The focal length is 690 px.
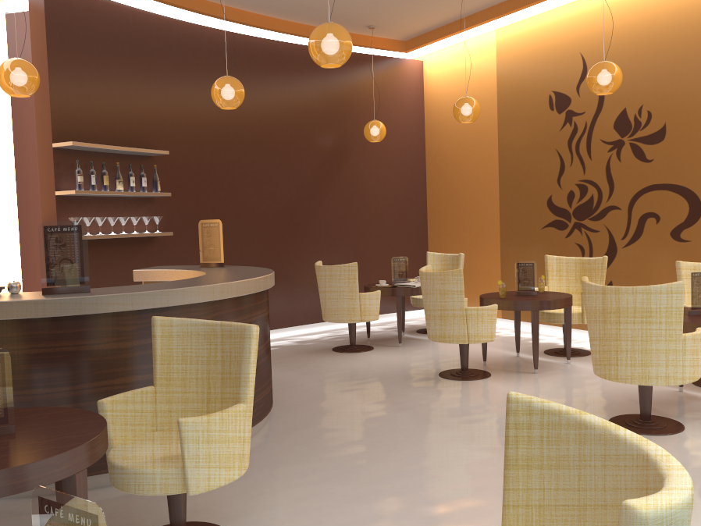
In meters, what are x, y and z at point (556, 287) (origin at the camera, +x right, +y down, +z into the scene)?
(2.25, 0.27, 7.57)

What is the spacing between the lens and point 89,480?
3.88 metres

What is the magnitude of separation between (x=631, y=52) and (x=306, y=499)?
598 centimetres

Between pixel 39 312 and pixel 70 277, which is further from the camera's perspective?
pixel 70 277

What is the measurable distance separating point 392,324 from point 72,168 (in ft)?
15.8

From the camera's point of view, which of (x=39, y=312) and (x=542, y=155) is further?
(x=542, y=155)

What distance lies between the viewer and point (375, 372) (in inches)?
262

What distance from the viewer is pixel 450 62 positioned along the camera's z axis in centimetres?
977

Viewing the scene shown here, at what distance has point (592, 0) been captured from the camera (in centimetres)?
770

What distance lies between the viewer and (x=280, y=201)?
8.93m

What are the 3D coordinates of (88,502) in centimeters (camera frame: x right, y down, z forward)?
(-43, 39, 113)

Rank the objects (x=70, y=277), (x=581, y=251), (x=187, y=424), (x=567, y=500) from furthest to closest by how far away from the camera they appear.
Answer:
(x=581, y=251), (x=70, y=277), (x=187, y=424), (x=567, y=500)

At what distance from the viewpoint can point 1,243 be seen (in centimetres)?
679

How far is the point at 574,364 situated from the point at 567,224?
2.08 metres

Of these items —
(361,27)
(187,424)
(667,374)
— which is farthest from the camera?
(361,27)

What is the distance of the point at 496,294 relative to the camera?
6.91 metres

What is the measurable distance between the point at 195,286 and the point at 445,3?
5605 mm

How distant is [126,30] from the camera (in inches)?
284

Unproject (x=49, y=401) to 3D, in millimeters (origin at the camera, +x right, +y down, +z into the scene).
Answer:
(-1641, 756, 3760)

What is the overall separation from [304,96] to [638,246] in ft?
14.9

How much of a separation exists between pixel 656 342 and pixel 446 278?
79.8 inches

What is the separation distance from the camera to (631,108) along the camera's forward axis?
24.2 ft

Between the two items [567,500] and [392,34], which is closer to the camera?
[567,500]
